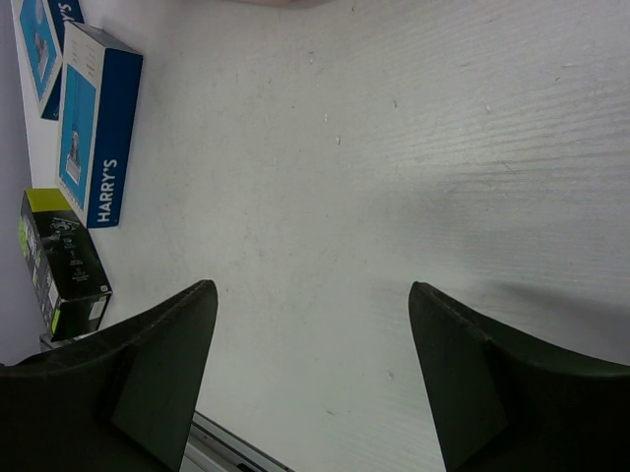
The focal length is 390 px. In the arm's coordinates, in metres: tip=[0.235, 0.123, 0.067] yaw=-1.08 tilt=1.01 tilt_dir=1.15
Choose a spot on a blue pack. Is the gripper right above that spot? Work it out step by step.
Blue pack: at (101, 66)
Going straight down, the gripper lands at: (397, 259)
Offset right in the picture ≈ -0.288 m
Offset up in the picture ≈ 0.140 m
Picture right, in the arm's axes = (cos(yaw), sin(yaw)) = (cos(-1.08), sin(-1.08)) = (0.471, -0.882)
Picture up, in the arm's axes = (-sin(yaw), cos(yaw)) = (0.882, 0.471)
Move = offset right × picture right + offset up × picture up = -0.288 × (0.471, -0.882) + 0.140 × (0.882, 0.471) = (-0.012, 0.320) m
Target = tip + move = (0.235, 0.123) + (-0.012, 0.320) = (0.223, 0.443) m
Length of the move = √((-0.012)² + 0.320²) = 0.320 m
Lined up (within 0.02 m)? 0.320 ≥ 0.02, so no
